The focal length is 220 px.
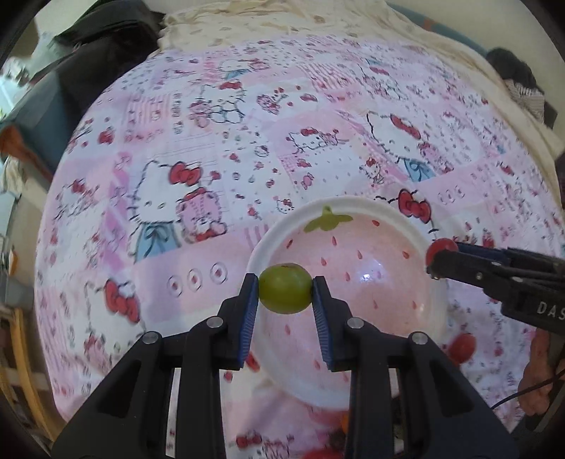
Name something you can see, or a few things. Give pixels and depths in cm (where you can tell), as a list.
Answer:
- green fruit (285, 294): 10.9 cm
- white-rimmed pink bowl (339, 208): 21.0 cm
- lone red fruit (463, 348)
- pink patchwork sheet (198, 170): 22.9 cm

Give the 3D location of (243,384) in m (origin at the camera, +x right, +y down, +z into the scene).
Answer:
(-0.034, 0.134, 0.147)

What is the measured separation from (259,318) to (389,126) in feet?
1.014

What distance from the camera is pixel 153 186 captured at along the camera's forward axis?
218 millimetres

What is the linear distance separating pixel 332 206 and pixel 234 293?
0.123 metres

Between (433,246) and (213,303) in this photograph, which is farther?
(213,303)

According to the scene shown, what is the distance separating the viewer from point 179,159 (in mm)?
237

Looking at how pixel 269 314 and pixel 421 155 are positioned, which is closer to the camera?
pixel 269 314

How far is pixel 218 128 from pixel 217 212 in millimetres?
138

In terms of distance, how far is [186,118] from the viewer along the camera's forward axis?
269 mm

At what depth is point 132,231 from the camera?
18.4 cm

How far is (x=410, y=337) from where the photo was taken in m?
0.064

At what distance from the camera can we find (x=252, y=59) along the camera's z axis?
384 mm

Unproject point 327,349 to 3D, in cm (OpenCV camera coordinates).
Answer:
(1.6, 4.5, 6.9)

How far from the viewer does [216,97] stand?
0.982ft

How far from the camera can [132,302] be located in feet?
0.503

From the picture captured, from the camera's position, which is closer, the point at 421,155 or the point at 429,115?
the point at 421,155

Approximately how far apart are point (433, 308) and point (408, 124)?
0.907 ft
